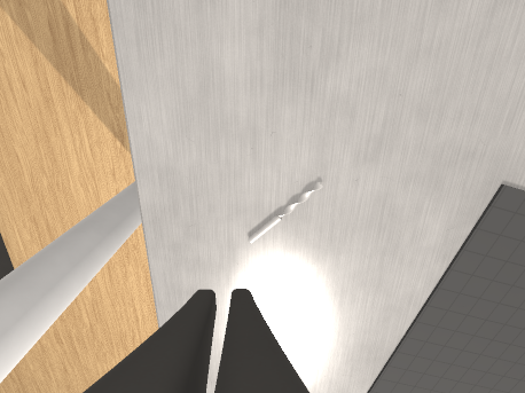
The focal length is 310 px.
- Does the drill bit appear on the left or right relative to the tool tip?
= right
- Does point (185, 108) lie left or right of the jaws?
= left
- How deep is the drill bit relative to the fingertips, in the gripper's pointing direction? (Unit: inches) Number only.
= 5.2
